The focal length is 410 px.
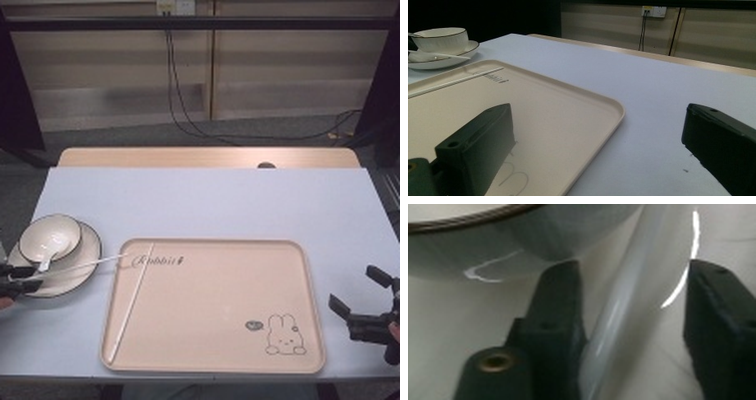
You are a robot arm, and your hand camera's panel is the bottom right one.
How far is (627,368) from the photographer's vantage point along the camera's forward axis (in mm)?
129

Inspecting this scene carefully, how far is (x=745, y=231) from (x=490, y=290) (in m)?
0.089

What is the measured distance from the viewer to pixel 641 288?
0.454 ft

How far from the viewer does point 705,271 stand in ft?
0.296

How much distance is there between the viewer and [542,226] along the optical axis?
0.083 meters

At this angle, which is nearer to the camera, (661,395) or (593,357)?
(593,357)

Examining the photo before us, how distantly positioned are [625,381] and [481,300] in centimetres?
5.5

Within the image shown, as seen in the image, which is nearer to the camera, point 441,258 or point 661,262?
point 441,258

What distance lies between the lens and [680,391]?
11.6cm

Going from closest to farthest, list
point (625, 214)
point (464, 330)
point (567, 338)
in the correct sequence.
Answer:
point (567, 338), point (625, 214), point (464, 330)

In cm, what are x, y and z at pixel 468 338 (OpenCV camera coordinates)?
(-3.7, 1.2, 13.7)

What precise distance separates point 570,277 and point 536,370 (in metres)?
0.024

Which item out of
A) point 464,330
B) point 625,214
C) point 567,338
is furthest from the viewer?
point 464,330

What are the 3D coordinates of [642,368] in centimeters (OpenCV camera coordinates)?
(1.9, 2.0, 12.7)

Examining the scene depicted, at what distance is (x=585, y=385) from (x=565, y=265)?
2.7cm

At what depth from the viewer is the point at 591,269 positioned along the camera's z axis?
14.1 centimetres

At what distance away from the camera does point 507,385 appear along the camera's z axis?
6.4 centimetres

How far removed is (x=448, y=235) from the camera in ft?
0.251

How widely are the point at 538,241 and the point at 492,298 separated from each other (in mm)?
58

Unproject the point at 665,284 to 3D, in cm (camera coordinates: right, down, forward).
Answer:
(2.8, -0.6, 13.8)

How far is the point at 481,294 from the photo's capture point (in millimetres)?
141

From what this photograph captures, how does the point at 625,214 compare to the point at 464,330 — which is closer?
the point at 625,214

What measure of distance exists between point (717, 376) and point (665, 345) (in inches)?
1.96
